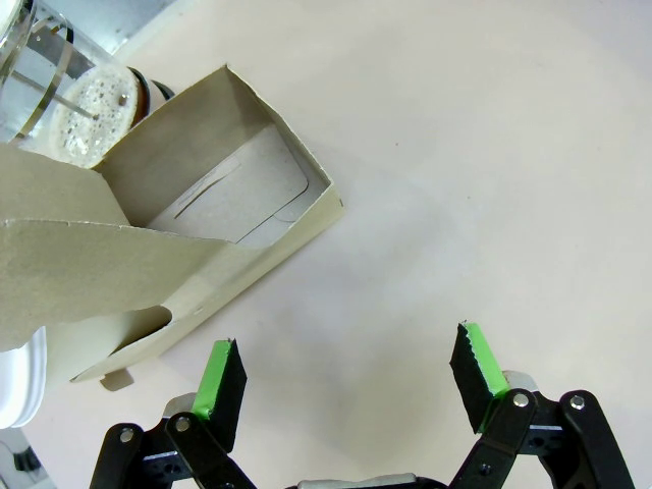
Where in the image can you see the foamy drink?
[97, 107]

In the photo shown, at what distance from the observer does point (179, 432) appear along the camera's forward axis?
0.084 m

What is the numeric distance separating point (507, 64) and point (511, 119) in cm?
4.7

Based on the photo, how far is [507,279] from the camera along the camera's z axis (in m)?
0.222

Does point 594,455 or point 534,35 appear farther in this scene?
point 534,35

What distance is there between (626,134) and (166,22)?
40.6 cm

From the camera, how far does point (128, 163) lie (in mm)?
186

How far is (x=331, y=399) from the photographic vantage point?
233 mm

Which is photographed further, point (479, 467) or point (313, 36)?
point (313, 36)

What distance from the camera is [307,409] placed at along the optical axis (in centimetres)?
23.5

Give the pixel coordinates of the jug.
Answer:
[61, 83]

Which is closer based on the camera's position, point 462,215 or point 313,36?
point 462,215

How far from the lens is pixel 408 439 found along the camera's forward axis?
22.4cm

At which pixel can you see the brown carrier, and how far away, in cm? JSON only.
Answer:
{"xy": [219, 229], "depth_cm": 25.1}

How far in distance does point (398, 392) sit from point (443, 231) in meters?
0.109

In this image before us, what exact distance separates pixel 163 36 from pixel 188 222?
0.591ft

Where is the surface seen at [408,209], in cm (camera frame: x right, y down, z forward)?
(5.3, -2.6, 23.4)

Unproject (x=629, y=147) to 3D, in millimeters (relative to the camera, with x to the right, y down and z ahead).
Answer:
(238, -81, 211)

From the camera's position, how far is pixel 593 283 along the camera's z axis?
21.2cm

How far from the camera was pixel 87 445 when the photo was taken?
10.25 inches
